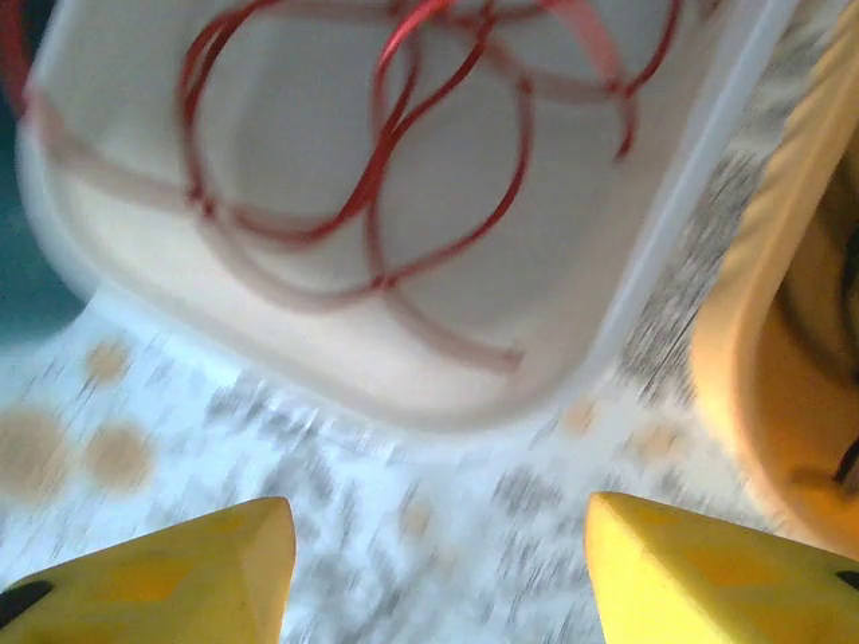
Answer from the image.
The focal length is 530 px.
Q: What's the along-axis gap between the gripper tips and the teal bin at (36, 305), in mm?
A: Looks like 90 millimetres.
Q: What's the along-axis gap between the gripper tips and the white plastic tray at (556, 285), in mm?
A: Looks like 94 millimetres.
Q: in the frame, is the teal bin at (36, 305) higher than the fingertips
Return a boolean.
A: True.
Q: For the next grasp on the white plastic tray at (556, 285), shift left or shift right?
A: right
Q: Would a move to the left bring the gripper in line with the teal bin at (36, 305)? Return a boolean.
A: true
